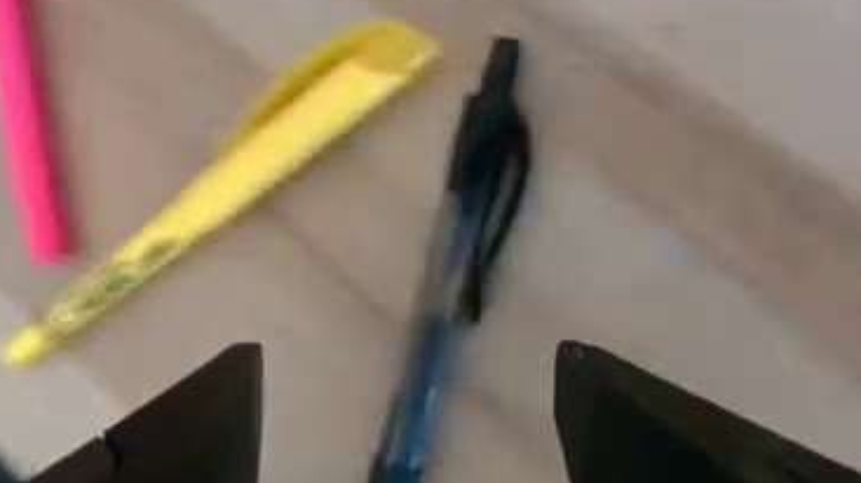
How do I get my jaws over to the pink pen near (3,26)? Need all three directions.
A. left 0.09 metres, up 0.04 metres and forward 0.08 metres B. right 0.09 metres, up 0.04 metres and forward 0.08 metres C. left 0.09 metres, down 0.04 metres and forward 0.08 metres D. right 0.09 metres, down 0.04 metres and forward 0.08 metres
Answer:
A.
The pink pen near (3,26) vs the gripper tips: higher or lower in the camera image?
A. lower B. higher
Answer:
B.
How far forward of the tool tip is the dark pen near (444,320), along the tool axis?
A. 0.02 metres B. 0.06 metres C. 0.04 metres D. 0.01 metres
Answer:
C.
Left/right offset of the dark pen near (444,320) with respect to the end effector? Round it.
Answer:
right 0.01 metres
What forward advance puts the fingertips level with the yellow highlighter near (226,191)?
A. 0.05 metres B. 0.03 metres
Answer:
A.
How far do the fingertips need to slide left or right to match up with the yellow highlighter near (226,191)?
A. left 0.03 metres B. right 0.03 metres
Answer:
A.
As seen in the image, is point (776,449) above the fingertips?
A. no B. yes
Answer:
A.
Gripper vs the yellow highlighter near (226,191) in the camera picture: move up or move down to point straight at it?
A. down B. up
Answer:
B.
